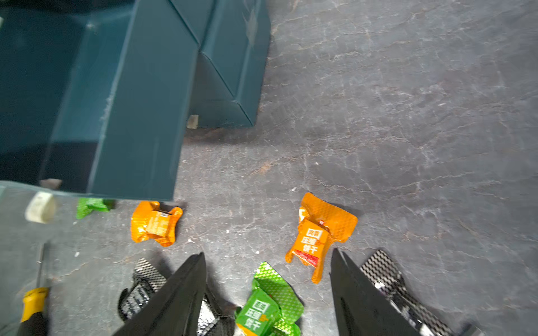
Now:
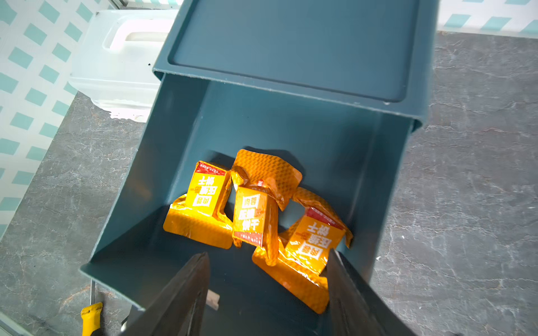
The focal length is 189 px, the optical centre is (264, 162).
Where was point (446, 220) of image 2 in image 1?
[358, 137]
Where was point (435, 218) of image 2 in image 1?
[346, 138]
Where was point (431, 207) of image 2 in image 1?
[342, 128]
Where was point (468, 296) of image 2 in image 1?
[385, 206]
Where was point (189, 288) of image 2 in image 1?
on the gripper
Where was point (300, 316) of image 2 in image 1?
moved
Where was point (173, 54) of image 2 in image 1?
out of view
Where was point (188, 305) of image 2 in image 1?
on the gripper
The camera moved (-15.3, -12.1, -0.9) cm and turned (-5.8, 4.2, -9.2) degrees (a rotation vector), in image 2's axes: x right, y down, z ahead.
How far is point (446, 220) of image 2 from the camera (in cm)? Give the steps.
Match in image 1: (358, 137)
Lens distortion: small
With the camera's turn undone = (358, 137) rotated by (5.8, -4.2, 9.2) degrees = (347, 133)
Parallax in x = 347 - 446 = -99 px
Pixels from centre = 347 - 264 = 83 px
Depth = (focal length * move right - pixels from centre * move ahead) / parallax = (189 * (-15.3) - 83 * (-0.9)) / (-99) = (-2891.7 - (-74.7)) / (-99) = -2817 / (-99) = 28.5 cm
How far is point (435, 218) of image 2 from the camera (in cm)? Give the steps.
Match in image 1: (346, 138)
Lens distortion: small
With the camera's turn undone = (346, 138) rotated by (5.8, -4.2, 9.2) degrees = (335, 132)
Parallax in x = 335 - 435 = -100 px
Pixels from centre = 335 - 264 = 71 px
Depth = (focal length * move right - pixels from centre * move ahead) / parallax = (189 * (-15.3) - 71 * (-0.9)) / (-100) = (-2891.7 - (-63.9)) / (-100) = -2827.8 / (-100) = 28.3 cm
